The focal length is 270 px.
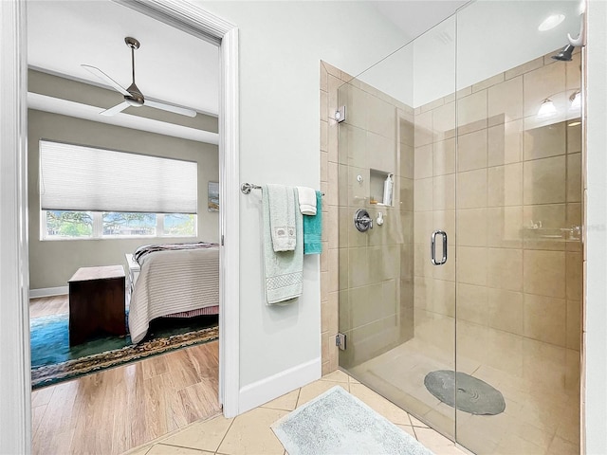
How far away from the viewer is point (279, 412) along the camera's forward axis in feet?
4.67

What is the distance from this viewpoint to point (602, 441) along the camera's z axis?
0.42 meters

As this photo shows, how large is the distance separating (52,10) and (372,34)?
2.53m

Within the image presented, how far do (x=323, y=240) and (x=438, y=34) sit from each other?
4.72 feet

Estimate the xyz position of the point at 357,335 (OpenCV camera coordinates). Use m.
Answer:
(0.37, 0.74, 1.82)

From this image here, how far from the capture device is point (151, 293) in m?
2.38

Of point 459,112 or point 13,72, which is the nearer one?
point 13,72

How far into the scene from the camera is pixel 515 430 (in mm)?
1205

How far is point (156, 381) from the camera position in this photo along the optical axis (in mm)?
1729

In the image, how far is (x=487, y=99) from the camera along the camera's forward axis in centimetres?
148

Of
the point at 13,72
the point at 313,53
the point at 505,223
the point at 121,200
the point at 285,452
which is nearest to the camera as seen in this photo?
the point at 13,72

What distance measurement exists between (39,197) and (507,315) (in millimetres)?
5321

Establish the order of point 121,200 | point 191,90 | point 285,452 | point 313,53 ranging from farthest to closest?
point 121,200
point 191,90
point 313,53
point 285,452

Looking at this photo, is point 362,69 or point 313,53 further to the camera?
point 362,69

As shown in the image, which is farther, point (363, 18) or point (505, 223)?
point (363, 18)

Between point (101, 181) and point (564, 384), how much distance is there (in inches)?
212

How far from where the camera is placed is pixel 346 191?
1.84m

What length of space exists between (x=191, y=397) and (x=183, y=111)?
2.84 m

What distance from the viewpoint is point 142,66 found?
114 inches

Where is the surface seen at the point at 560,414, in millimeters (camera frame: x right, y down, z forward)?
(1140, 832, 1182)

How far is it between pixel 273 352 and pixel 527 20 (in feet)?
7.36

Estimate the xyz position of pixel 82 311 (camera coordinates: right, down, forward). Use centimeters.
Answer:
(-186, 70, 223)

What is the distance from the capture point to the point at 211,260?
8.99 feet
